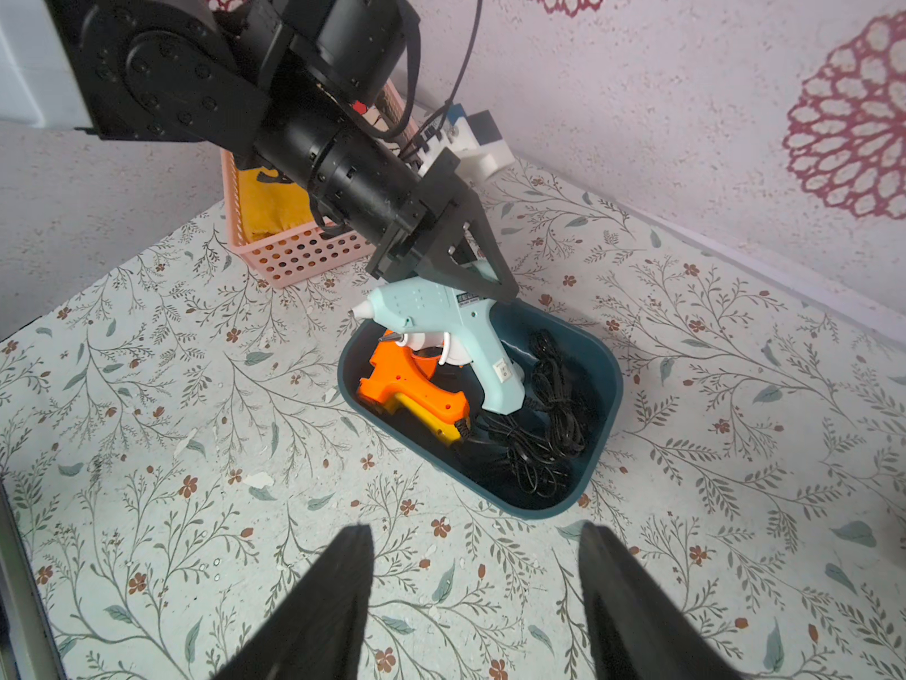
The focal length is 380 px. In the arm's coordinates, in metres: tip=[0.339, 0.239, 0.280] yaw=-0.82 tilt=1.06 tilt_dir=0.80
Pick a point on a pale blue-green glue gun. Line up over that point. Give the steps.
Pale blue-green glue gun: pixel (435, 315)
Where the gripper would land: (502, 592)
Gap right in the picture ≈ -0.038 m
Gap up in the picture ≈ 0.147 m
Picture right, in the arm's axes = (cos(yaw), sin(yaw)) = (cos(-0.82), sin(-0.82)) = (0.682, -0.731)
Picture up, in the arm's axes = (-sin(yaw), cos(yaw)) = (0.731, 0.682)
Move = gap right · picture right + gap up · picture up = -0.038 · (0.682, -0.731) + 0.147 · (0.731, 0.682) = (0.082, 0.128) m
Goal = tip + move = (0.339, 0.239) + (0.082, 0.128) = (0.421, 0.367) m
Length of the move = √(0.082² + 0.128²) = 0.152 m
Lined up before moving (within 0.02 m)? 0.152 ≥ 0.02, so no
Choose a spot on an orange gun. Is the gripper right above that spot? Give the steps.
Orange gun: pixel (397, 386)
Where the gripper would land: (502, 592)
Gap right in the picture ≈ -0.093 m
Gap up in the picture ≈ 0.151 m
Picture right, in the arm's axes = (cos(yaw), sin(yaw)) = (cos(-0.82), sin(-0.82)) = (0.682, -0.731)
Picture up, in the arm's axes = (-sin(yaw), cos(yaw)) = (0.731, 0.682)
Move = gap right · picture right + gap up · picture up = -0.093 · (0.682, -0.731) + 0.151 · (0.731, 0.682) = (0.047, 0.171) m
Goal = tip + move = (0.339, 0.239) + (0.047, 0.171) = (0.386, 0.410) m
Length of the move = √(0.047² + 0.171²) = 0.177 m
Lined up (within 0.02 m)? 0.177 ≥ 0.02, so no
